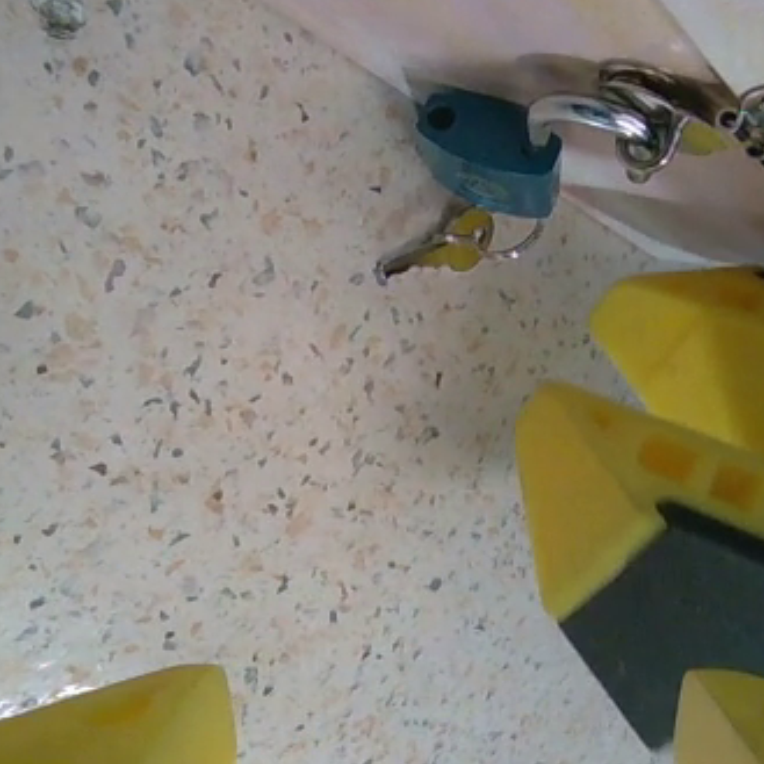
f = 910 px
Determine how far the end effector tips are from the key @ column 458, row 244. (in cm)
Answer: 11.1 centimeters
